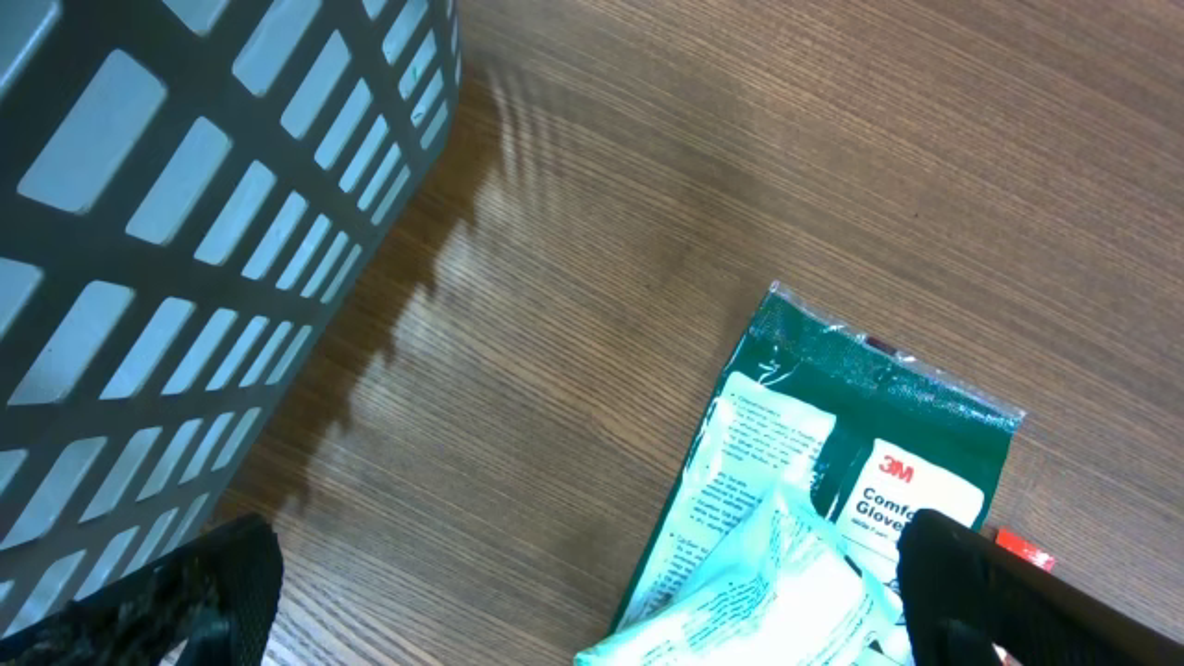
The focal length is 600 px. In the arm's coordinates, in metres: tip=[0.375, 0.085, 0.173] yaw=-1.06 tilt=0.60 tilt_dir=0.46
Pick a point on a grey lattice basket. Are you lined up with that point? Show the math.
Grey lattice basket: at (224, 126)
Going straight down, the gripper lands at: (577, 462)
Offset right in the picture ≈ -0.074 m
Offset up in the picture ≈ 0.077 m
Picture right, in the arm's axes = (cos(yaw), sin(yaw)) = (cos(-1.06), sin(-1.06)) = (0.489, -0.872)
Picture up, in the arm's axes = (-sin(yaw), cos(yaw)) = (0.872, 0.489)
Move = offset right × picture right + offset up × picture up = -0.074 × (0.489, -0.872) + 0.077 × (0.872, 0.489) = (0.031, 0.102) m
New position = tip + move = (0.375, 0.085) + (0.031, 0.102) = (0.406, 0.187) m
Length of the move = √(0.031² + 0.102²) = 0.107 m
Lined up (within 0.02 m)? 0.107 ≥ 0.02, so no
